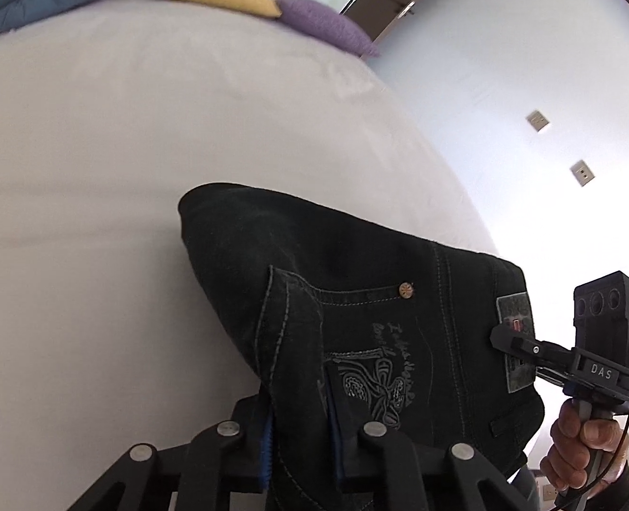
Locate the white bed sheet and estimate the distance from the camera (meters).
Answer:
(86, 180), 0.170 meters

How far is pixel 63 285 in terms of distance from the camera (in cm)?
12.5

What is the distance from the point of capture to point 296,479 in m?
0.079

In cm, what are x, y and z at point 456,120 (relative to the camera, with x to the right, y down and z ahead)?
(81.9, -80.1, 143.1)

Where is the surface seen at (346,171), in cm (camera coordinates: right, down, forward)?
(4.1, -10.7, 36.0)

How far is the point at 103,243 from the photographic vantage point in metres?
0.155

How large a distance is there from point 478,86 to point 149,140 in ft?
5.840

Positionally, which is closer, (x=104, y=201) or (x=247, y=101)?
(x=104, y=201)

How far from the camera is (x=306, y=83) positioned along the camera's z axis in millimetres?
473

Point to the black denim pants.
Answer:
(348, 300)

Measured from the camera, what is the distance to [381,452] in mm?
62

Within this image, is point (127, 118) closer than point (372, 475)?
No

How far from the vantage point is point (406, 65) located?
1.655 m

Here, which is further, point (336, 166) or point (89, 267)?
point (336, 166)

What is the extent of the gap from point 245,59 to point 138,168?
0.346 metres

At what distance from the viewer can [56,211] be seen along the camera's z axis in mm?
144

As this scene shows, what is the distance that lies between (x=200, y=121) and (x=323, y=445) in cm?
30.9

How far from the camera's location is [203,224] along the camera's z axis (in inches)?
5.47

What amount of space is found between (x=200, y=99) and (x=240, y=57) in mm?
198
